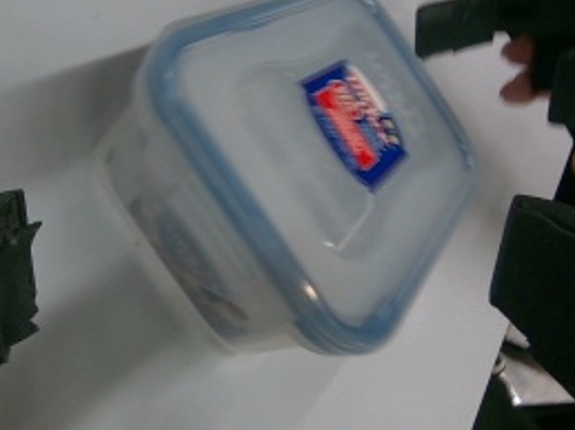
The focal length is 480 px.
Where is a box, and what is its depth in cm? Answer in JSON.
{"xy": [287, 165], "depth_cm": 12.0}
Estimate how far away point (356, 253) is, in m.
0.123
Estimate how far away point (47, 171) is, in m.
0.136
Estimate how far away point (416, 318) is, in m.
0.209
